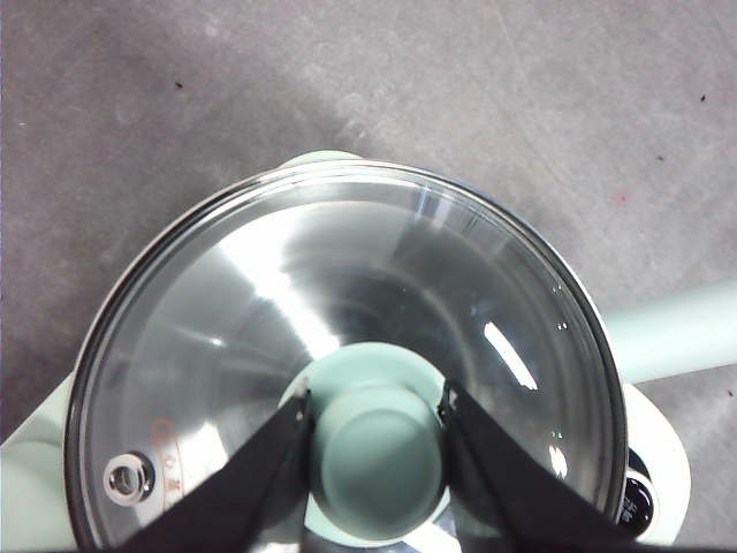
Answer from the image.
Operator: How far apart, point to point, are the spot at pixel <150, 103> and the lid at <347, 334>? Use millimetres.
Robot: 212
Operator: Estimate depth: the lid at <347, 334>. Use millimetres.
Robot: 167
Operator: What's the distance to the spot at pixel <86, 183> from the camera position? Use millimetres.
Robot: 289
Operator: What's the camera's distance to the spot at pixel <184, 73>? Use millimetres.
Robot: 302
Operator: How far into the scene is the spot at pixel <279, 180>, counting from the camera? Use millimetres.
Robot: 155
